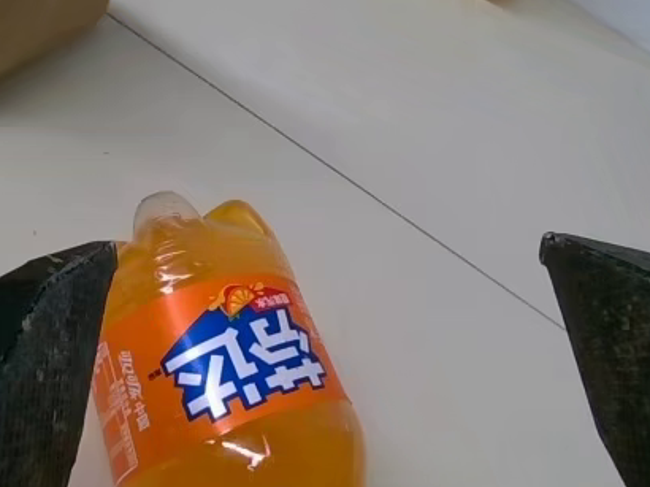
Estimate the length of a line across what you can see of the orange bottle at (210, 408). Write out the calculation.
Physical span ≈ 5.7 cm
Edges: (107, 439), (334, 372)
Span in pixels = √((334 − 107)² + (439 − 372)²) = 237 px
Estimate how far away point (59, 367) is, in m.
0.08
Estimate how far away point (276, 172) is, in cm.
27.0
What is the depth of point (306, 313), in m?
0.17
